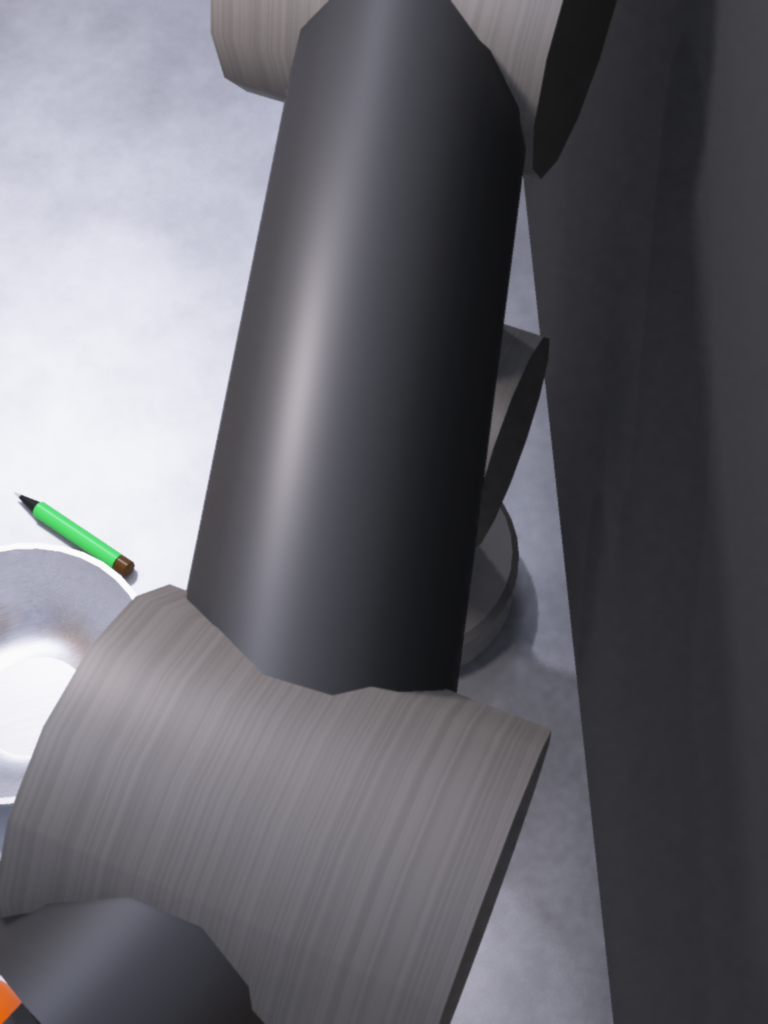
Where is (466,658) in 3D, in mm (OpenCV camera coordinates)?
(45, 79, 742)

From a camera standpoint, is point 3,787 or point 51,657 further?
point 51,657

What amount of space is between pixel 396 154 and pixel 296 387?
0.250 ft

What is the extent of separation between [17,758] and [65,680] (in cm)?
4.9

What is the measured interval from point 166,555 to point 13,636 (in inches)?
3.78

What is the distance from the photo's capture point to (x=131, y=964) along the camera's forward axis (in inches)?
12.31

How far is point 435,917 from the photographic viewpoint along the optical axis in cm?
30.4

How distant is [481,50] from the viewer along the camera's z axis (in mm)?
409

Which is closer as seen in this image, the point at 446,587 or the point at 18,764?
the point at 446,587

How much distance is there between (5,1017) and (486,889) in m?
0.377

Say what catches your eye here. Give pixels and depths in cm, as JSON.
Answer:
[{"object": "pen", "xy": [79, 535], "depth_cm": 78.2}]

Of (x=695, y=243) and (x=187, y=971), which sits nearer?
(x=187, y=971)

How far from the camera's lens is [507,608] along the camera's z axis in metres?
0.750

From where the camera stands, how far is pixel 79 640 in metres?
0.750

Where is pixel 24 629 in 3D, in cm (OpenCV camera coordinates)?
(-19.7, 6.4, 75.2)

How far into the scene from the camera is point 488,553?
2.452ft

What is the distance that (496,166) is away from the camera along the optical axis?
0.406 meters

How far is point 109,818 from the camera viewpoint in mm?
319
